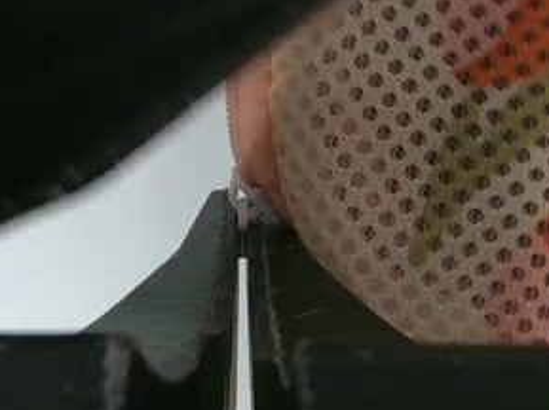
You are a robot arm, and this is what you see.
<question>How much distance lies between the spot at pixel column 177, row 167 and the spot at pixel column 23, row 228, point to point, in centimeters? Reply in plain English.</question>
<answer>Between the spot at pixel column 177, row 167 and the spot at pixel column 23, row 228, the distance is 5.0 cm.</answer>
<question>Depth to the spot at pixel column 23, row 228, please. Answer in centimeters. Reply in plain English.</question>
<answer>The spot at pixel column 23, row 228 appears at a camera distance of 20.2 cm.</answer>
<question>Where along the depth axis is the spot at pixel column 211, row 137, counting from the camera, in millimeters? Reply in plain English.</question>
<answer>The spot at pixel column 211, row 137 has a depth from the camera of 181 mm.</answer>
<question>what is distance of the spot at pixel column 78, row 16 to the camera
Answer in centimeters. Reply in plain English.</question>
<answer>The camera sees the spot at pixel column 78, row 16 at a depth of 7.1 cm.</answer>
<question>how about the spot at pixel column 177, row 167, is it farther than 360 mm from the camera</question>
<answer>No.</answer>
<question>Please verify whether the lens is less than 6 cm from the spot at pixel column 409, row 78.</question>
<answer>No.</answer>
